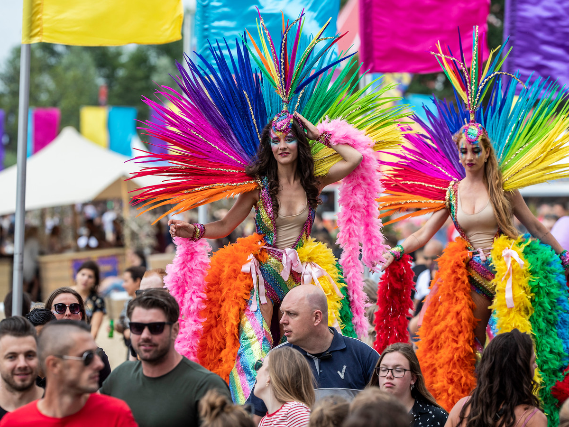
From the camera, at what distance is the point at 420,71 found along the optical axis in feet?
44.4

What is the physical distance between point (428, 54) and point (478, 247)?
17.4 ft

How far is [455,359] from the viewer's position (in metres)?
8.22

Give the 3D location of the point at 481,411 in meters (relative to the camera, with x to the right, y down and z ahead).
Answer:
(0.83, 0.83, 5.71)

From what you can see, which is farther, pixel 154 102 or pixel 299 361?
pixel 154 102

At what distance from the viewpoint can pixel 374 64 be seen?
13.3m

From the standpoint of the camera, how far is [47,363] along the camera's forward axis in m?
4.73

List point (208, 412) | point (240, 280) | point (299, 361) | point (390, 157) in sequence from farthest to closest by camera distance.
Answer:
point (390, 157) → point (240, 280) → point (299, 361) → point (208, 412)

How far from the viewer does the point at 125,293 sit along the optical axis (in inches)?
832

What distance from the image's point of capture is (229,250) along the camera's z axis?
8.30m

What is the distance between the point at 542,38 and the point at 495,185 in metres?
7.06

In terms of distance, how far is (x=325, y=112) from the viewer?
880 cm

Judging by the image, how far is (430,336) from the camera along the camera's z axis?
28.3 ft

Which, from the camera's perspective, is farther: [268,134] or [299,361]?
[268,134]

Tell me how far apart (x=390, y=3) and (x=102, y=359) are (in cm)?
754

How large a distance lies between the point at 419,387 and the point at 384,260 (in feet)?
7.38

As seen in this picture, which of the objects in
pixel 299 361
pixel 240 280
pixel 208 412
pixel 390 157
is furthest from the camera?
pixel 390 157

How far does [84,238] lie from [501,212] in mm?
22823

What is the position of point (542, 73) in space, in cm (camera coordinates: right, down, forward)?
(290, -158, 1519)

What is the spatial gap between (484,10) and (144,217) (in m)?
15.7

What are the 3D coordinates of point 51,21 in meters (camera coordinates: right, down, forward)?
(-1.73, -1.43, 10.03)

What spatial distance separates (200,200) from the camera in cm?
860
